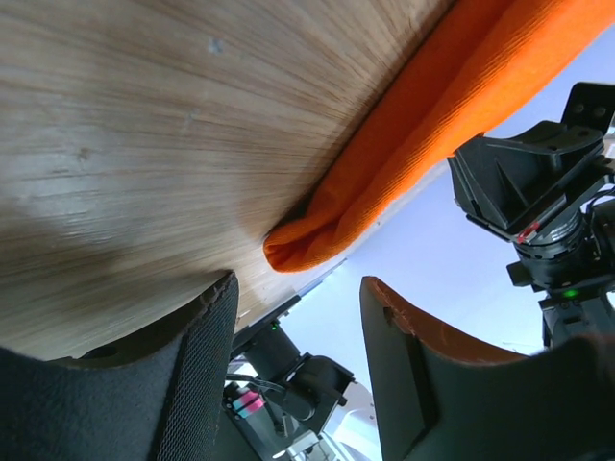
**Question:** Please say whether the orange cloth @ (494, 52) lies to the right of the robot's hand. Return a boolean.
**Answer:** True

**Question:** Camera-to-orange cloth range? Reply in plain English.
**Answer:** From the viewpoint of this photo, the orange cloth is 2.9 inches away.

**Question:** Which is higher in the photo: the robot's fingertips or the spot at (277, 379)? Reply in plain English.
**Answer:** The robot's fingertips are higher in the photo.

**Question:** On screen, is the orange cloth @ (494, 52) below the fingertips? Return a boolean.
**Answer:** False.

